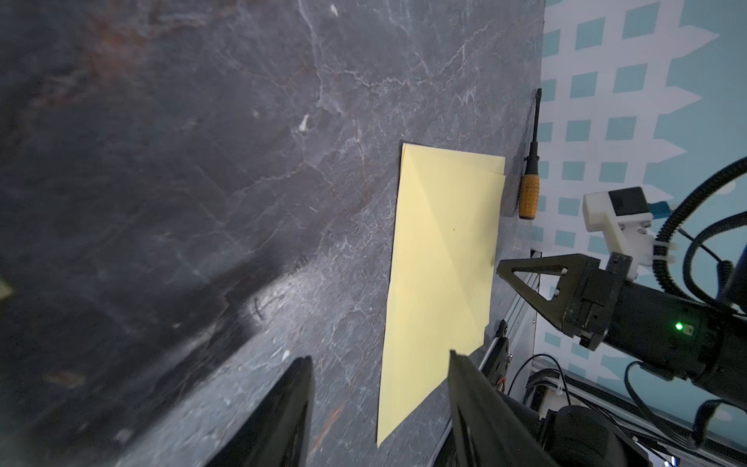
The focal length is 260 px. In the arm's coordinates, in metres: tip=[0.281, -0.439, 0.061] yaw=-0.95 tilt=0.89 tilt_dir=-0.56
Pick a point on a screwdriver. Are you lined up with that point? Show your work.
Screwdriver: at (530, 180)
Going straight down, the gripper lands at: (307, 329)
Error right in the picture ≈ 0.328 m
Error up in the picture ≈ 0.063 m
Picture right, in the arm's axes = (cos(yaw), sin(yaw)) = (cos(-0.95), sin(-0.95)) = (0.582, -0.813)
Picture up, in the arm's axes = (-sin(yaw), cos(yaw)) = (0.813, 0.582)
Move = error right × picture right + error up × picture up = 0.328 × (0.582, -0.813) + 0.063 × (0.813, 0.582) = (0.242, -0.230) m
Goal = tip + move = (0.281, -0.439) + (0.242, -0.230) = (0.523, -0.669) m
Length of the move = √(0.242² + (-0.230)²) = 0.334 m
Lined up (within 0.02 m)? 0.334 ≥ 0.02, so no
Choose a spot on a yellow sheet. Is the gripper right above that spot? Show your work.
Yellow sheet: at (449, 182)
Going straight down, the gripper lands at: (307, 329)
Error right in the picture ≈ 0.131 m
Error up in the picture ≈ 0.063 m
Picture right, in the arm's axes = (cos(yaw), sin(yaw)) = (cos(-0.95), sin(-0.95)) = (0.582, -0.813)
Picture up, in the arm's axes = (-sin(yaw), cos(yaw)) = (0.813, 0.582)
Move = error right × picture right + error up × picture up = 0.131 × (0.582, -0.813) + 0.063 × (0.813, 0.582) = (0.127, -0.070) m
Goal = tip + move = (0.281, -0.439) + (0.127, -0.070) = (0.408, -0.509) m
Length of the move = √(0.127² + (-0.070)²) = 0.145 m
Lined up (within 0.02 m)? 0.145 ≥ 0.02, so no
